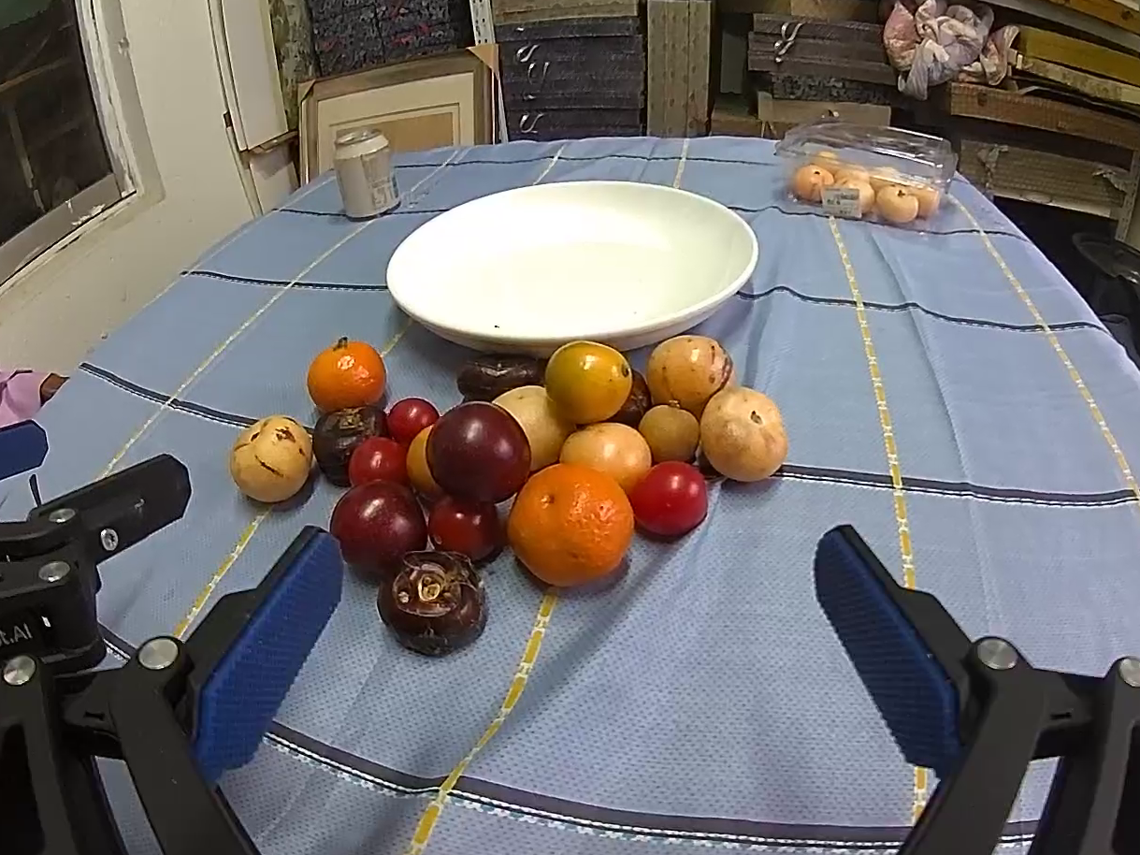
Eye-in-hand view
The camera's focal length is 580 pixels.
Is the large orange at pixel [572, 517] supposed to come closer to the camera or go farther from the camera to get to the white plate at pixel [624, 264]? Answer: Farther
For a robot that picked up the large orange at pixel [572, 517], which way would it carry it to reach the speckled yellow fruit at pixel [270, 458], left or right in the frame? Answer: Left
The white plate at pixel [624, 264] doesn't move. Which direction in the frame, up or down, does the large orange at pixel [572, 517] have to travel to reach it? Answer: Up
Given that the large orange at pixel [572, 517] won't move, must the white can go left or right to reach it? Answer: Right
